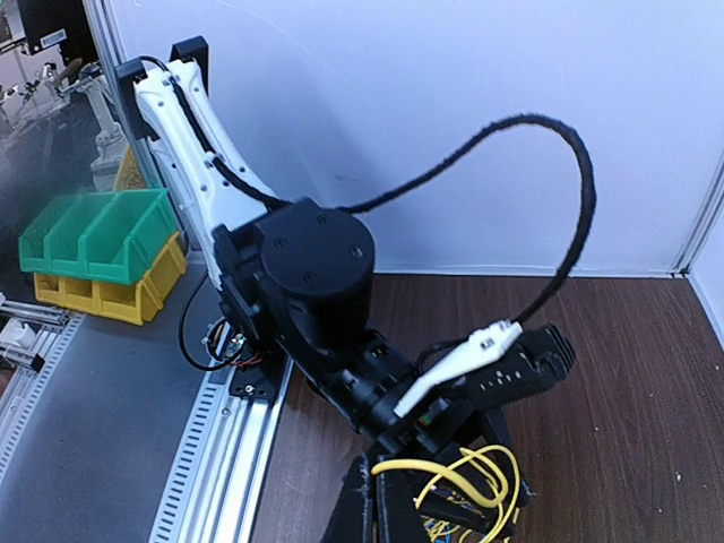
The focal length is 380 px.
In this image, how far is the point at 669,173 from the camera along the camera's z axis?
19.23 inches

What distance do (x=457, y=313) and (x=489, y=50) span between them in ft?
1.232

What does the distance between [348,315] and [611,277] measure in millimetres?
584

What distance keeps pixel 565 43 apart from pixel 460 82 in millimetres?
155

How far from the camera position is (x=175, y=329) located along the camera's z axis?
1.889 feet

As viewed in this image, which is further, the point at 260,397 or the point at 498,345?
the point at 260,397

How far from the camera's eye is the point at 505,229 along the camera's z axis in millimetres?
614

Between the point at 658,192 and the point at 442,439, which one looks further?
the point at 658,192

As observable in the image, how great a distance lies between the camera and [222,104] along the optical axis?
1.688ft

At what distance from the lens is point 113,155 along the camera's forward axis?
103.2cm

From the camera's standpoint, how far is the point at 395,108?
499 millimetres

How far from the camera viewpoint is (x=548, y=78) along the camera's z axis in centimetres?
43.3

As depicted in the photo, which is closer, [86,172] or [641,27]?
[641,27]

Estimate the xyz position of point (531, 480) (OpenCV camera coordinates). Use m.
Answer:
(0.190, 0.245, 0.372)

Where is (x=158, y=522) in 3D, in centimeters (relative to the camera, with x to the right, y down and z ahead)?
(-25.7, 31.1, 35.2)

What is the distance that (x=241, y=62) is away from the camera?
0.468 m

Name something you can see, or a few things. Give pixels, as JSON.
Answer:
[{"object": "yellow cable", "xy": [481, 471]}]

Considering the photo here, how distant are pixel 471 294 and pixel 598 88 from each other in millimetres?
368
